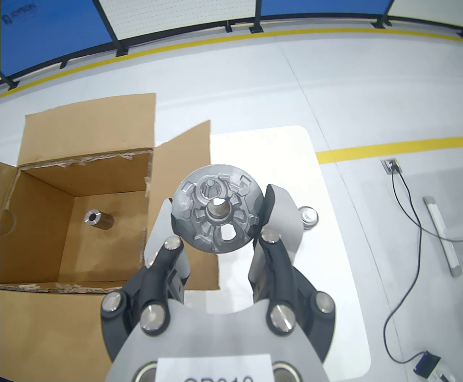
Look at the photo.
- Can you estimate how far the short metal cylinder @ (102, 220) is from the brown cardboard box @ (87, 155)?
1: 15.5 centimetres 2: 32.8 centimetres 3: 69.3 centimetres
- 1
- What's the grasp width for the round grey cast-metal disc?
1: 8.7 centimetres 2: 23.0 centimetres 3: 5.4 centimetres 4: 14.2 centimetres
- 3
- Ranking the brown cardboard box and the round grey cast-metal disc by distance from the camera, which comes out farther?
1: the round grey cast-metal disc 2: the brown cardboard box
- 2
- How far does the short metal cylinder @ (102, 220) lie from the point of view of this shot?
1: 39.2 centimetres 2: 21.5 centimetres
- 1
